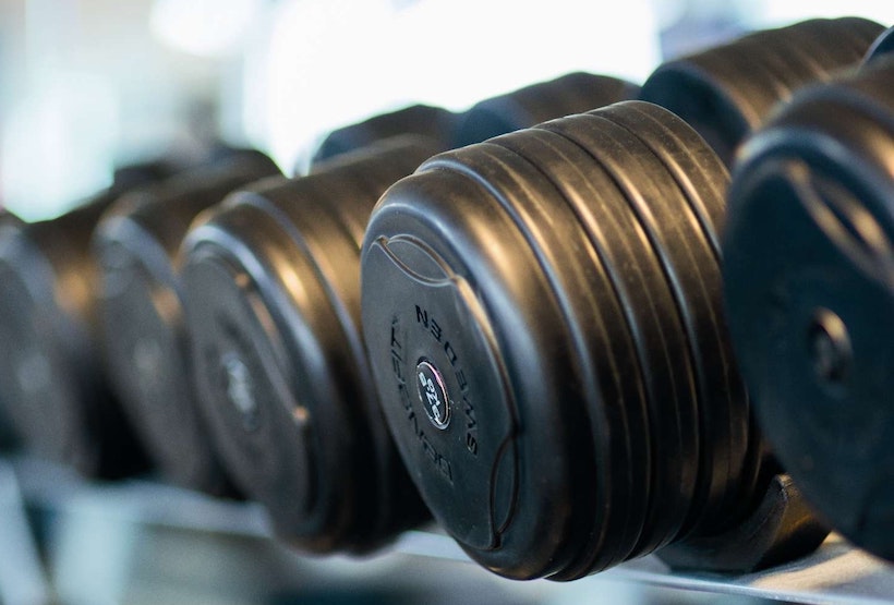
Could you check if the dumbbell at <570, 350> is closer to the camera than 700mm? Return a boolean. True
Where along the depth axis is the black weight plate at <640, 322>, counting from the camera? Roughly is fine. Approx. 596mm.
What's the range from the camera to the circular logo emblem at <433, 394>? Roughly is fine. Approx. 640mm.
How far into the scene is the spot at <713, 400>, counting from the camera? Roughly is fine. Approx. 606mm.
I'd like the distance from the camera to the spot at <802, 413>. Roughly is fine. Approx. 539mm.
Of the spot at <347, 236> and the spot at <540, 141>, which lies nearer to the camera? The spot at <540, 141>.
